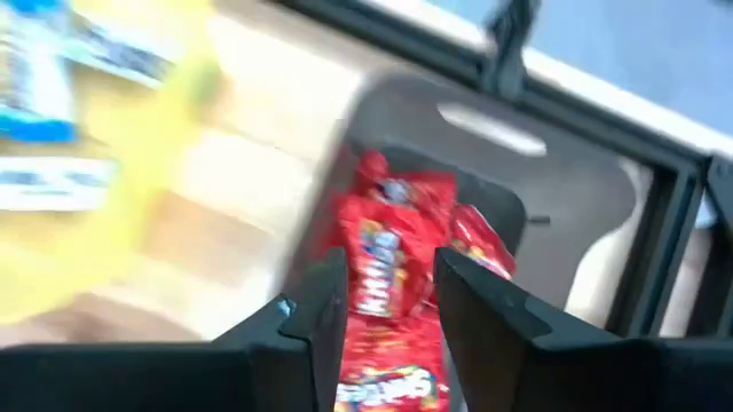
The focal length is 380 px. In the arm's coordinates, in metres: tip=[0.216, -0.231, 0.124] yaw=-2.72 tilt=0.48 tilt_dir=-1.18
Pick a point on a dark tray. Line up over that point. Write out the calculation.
Dark tray: at (596, 206)
Where the gripper would land: (379, 257)
Gap right in the picture ~ 0.150 m
Gap up in the picture ~ 0.032 m
Picture right, in the arm's axes = (cos(yaw), sin(yaw)) = (cos(-2.72), sin(-2.72)) = (-0.912, -0.409)
Picture up, in the arm's axes = (-sin(yaw), cos(yaw)) = (0.409, -0.912)
Move = gap right * picture right + gap up * picture up = 0.150 * (-0.912, -0.409) + 0.032 * (0.409, -0.912) = (-0.124, -0.091) m
Target = tip + move = (0.216, -0.231) + (-0.124, -0.091) = (0.092, -0.322) m
Length of the move = sqrt((-0.124)**2 + (-0.091)**2) = 0.154 m
Already lined up (within 0.02 m)? 0.154 >= 0.02, so no
